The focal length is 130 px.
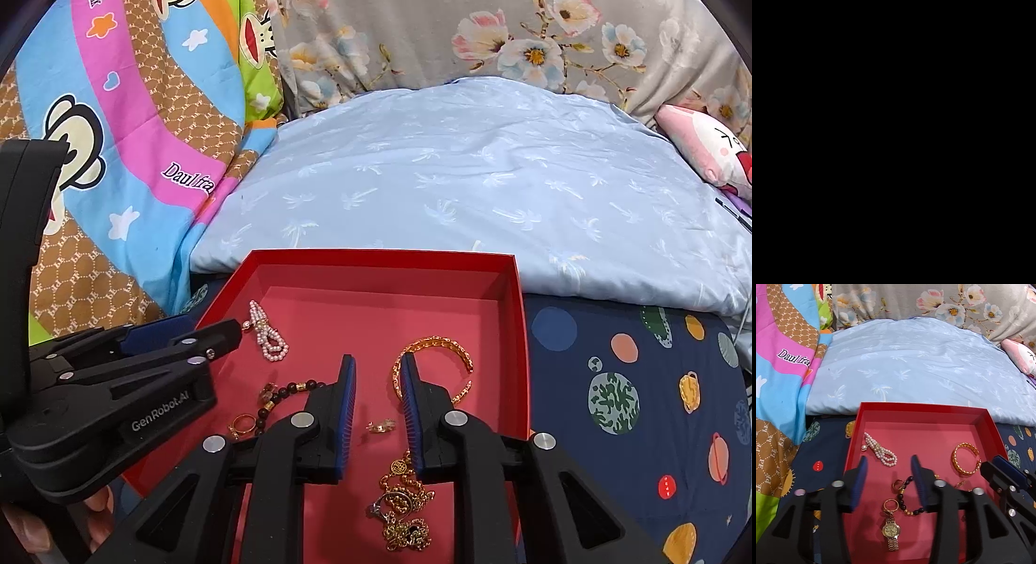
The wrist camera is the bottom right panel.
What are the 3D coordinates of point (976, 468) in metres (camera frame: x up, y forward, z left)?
(-0.076, 0.188, -0.140)

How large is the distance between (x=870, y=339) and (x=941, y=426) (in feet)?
1.491

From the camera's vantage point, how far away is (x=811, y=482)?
16.6cm

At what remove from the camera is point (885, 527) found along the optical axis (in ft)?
0.418

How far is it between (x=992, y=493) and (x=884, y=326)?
83.5 centimetres

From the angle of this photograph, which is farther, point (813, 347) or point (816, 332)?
point (816, 332)

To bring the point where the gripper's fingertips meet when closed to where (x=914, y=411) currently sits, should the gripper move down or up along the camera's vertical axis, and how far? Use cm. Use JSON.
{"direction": "up", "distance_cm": 5.7}

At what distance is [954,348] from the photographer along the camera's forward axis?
464 mm

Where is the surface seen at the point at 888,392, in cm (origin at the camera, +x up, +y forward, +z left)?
(5.9, 24.7, 1.4)

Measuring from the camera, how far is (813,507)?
58 millimetres

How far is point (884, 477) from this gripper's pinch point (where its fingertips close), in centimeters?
6.9

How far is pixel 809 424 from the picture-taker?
241mm

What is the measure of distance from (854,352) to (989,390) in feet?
1.351

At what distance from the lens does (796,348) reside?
0.838 feet

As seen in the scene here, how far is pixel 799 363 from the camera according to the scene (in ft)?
0.820

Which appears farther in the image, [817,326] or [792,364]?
[817,326]

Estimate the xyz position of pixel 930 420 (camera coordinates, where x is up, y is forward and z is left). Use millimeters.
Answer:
(7, 240, -63)

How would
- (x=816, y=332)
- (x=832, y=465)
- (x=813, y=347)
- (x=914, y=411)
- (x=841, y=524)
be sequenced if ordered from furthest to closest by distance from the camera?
(x=816, y=332), (x=813, y=347), (x=914, y=411), (x=832, y=465), (x=841, y=524)

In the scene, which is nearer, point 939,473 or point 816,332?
point 939,473

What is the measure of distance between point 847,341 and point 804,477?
0.518 metres

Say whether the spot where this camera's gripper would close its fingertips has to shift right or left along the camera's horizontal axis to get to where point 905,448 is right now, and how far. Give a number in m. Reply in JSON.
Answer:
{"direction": "right", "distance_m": 0.024}

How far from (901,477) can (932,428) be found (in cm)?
10.9

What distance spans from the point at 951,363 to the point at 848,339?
42.4cm

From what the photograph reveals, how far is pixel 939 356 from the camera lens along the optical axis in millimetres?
385

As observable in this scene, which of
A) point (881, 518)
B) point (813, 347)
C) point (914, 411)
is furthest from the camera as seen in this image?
point (813, 347)

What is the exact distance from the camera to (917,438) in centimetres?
22.7

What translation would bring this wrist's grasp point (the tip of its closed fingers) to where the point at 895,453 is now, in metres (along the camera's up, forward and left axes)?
(-0.012, 0.078, -0.006)
